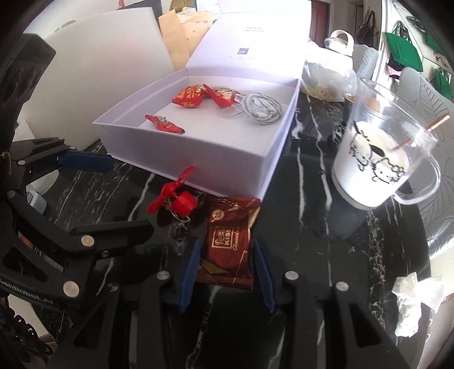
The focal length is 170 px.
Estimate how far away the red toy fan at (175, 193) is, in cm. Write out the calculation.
Real size ≈ 2.9 cm
Edges: (165, 184), (193, 209)
Apparent size = √((193 − 165)² + (209 − 184)²) = 38 px
Distance = focal length × real size ÷ apparent size = 170 × 2.9 ÷ 38 = 13.0 cm
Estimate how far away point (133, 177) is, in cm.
18.0
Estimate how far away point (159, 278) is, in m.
0.07
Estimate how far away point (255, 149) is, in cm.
19.3
